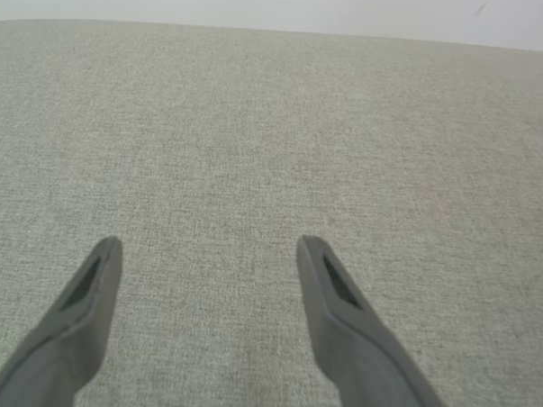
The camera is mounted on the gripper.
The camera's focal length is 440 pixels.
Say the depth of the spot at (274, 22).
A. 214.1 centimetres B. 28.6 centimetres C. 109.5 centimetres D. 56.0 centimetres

D

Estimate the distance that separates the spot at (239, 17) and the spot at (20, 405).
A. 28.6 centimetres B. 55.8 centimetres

B

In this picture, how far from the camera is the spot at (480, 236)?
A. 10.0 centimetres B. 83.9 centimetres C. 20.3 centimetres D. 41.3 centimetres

C

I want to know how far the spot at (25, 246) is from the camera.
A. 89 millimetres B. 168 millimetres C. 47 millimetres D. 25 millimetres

B

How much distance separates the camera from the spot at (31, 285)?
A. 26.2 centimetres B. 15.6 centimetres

B

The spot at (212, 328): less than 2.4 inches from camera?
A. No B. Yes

A

